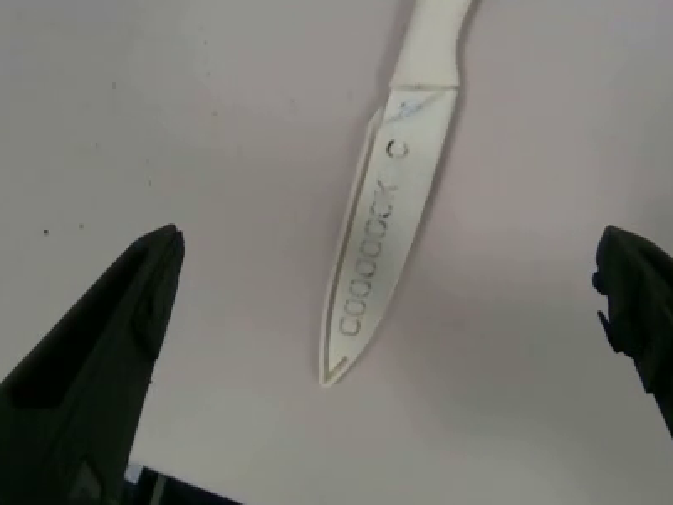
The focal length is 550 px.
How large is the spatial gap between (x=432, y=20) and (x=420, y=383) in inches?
4.81

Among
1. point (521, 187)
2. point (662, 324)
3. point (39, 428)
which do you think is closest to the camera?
point (39, 428)

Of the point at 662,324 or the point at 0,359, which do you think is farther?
the point at 0,359

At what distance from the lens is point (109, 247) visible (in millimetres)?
201

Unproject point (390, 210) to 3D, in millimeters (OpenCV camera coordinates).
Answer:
(18, -14, 187)

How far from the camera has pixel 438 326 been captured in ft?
0.619

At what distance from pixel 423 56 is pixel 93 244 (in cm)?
13.3

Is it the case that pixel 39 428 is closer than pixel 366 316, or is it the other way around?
pixel 39 428

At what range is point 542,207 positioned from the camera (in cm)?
18.3

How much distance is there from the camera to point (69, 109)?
0.201 m

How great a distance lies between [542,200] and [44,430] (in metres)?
0.160

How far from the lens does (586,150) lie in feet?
0.591

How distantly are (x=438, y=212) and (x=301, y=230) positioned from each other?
4.8 cm

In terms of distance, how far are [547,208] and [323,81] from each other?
0.287 ft

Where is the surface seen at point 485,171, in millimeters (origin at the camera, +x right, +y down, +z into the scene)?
(51, -27, 185)

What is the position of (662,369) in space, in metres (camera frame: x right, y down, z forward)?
(0.057, 0.021, 0.094)

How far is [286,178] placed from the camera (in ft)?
0.627

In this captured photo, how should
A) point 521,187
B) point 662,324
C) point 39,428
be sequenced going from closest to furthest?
1. point 39,428
2. point 662,324
3. point 521,187

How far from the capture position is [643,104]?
0.178 metres

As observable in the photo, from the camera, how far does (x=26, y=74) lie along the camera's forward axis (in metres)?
0.203

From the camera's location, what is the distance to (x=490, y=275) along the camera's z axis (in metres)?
0.186

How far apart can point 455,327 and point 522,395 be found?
3.2 cm
